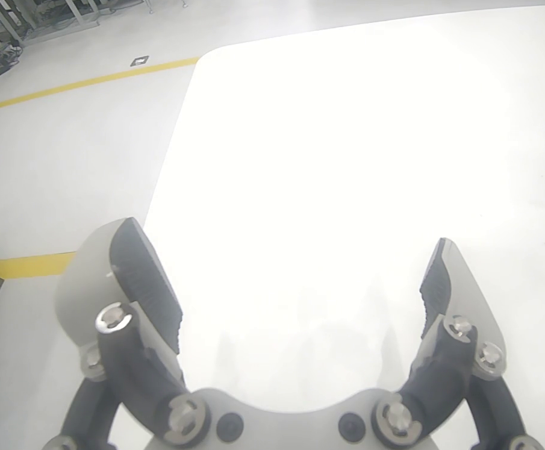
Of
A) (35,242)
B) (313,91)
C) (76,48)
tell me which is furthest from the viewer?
(76,48)

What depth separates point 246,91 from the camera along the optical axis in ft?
1.361

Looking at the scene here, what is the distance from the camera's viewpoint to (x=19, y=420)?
915mm

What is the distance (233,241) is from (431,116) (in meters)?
0.260

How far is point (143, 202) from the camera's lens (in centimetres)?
138.3

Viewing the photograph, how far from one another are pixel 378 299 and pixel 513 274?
10.3 cm

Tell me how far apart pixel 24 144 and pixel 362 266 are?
2486 mm

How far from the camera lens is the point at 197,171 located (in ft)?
1.109

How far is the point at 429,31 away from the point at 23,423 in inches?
58.61

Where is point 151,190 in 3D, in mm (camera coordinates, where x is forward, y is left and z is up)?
(1421, 577, 164)

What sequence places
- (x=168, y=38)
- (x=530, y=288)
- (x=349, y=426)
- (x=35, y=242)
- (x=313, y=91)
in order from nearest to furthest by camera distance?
(x=349, y=426) < (x=530, y=288) < (x=313, y=91) < (x=35, y=242) < (x=168, y=38)

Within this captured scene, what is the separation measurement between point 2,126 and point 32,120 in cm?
31.5

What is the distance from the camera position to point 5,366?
103.8 centimetres

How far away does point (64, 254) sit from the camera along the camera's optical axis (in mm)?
1288

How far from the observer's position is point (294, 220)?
26.9 centimetres

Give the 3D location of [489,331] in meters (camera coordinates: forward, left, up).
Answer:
(0.078, -0.064, -0.031)

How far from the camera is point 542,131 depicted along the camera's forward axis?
0.881ft

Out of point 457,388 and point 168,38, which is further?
point 168,38

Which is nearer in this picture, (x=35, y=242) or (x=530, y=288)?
(x=530, y=288)

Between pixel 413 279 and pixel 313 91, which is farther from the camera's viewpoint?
pixel 313 91

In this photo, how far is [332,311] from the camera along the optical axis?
0.212 metres

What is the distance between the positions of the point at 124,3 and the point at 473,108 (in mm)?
4201

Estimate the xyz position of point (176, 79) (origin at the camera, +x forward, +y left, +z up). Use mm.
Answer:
(2013, 654, 997)
